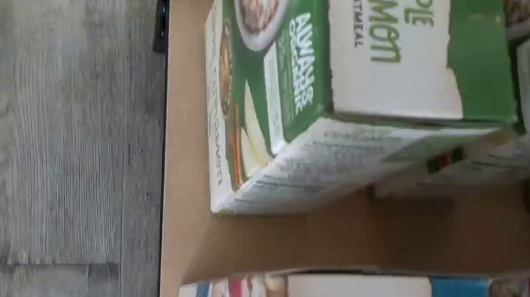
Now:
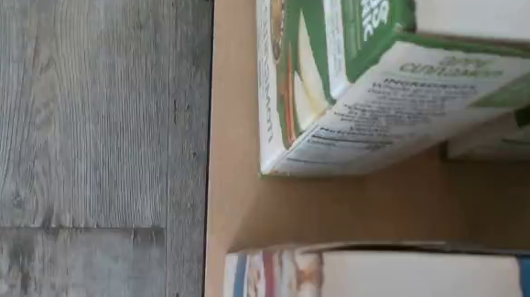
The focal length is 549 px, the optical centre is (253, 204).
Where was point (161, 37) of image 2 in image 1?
[116, 86]
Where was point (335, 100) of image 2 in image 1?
[275, 155]
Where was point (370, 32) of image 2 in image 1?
[300, 108]
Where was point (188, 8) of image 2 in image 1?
[141, 61]
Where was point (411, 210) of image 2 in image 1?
[344, 244]
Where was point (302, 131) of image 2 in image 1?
[248, 177]
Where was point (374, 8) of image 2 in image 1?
[303, 91]
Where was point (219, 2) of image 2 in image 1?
[172, 59]
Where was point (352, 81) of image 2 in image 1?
[288, 142]
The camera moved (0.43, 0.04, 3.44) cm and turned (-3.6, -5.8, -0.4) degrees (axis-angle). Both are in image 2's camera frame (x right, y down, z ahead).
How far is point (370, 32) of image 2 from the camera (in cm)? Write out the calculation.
Same point in image 1: (300, 108)
Lens distortion: small
Corrected for the turn = (300, 108) rotated by (3.6, 5.8, 0.4) degrees = (359, 71)
Disparity in y = 71 - 32 = 39 px
Pixels from centre = 71 - 204 = -133 px
Depth = (focal length · move down - pixels from centre · move ahead) / disparity = (549 · 0.04 - (-133) · 3.44) / 39 = (21.96 - (-457.52)) / 39 = 479.48 / 39 = 12.3 cm
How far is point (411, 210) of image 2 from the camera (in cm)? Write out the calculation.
Same point in image 1: (344, 244)
Lens distortion: small
Corrected for the turn = (344, 244) rotated by (3.6, 5.8, 0.4) degrees = (402, 211)
Disparity in x = 402 - 411 = -9 px, too small to triangulate
Depth by eye ≈ 32.3 cm
